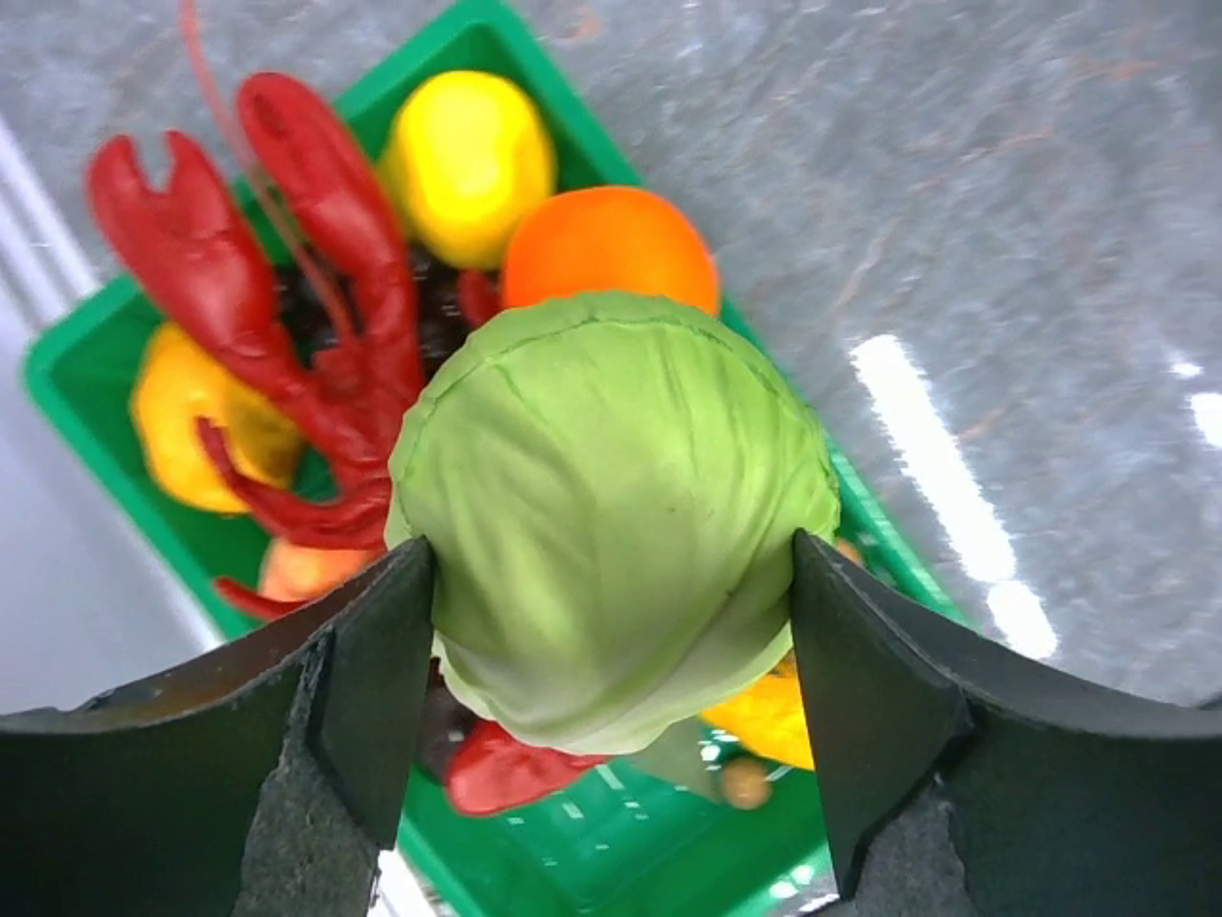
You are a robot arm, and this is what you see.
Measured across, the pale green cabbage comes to 8.1 centimeters.
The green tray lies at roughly 37.5 centimeters from the camera.
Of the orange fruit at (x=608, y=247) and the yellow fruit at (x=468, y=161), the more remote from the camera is the yellow fruit.
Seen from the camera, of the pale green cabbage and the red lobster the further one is the red lobster.
